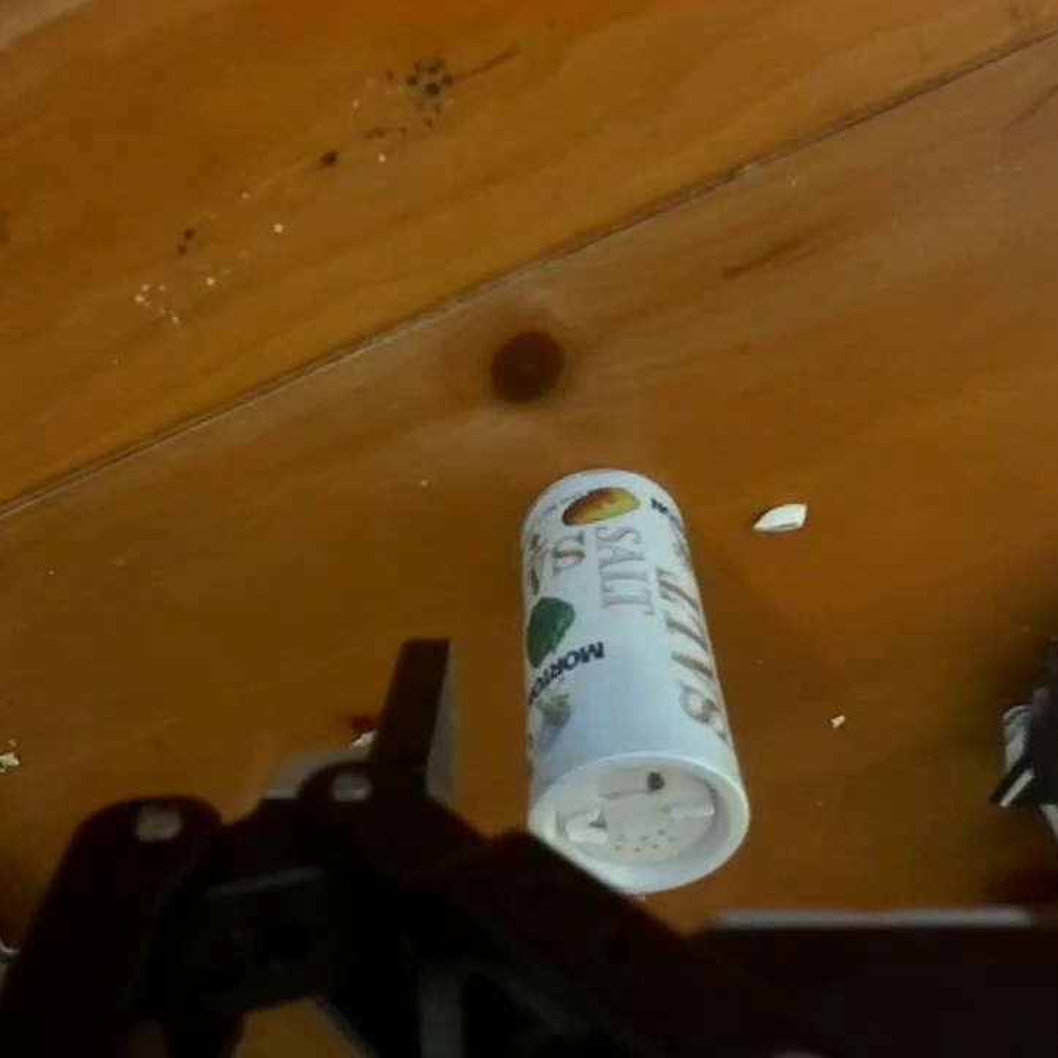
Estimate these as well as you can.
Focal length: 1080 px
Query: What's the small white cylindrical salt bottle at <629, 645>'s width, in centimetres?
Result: 4.0
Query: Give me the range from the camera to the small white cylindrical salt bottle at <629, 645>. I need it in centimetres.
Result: 21.5
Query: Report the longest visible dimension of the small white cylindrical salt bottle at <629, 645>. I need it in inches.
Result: 3.8
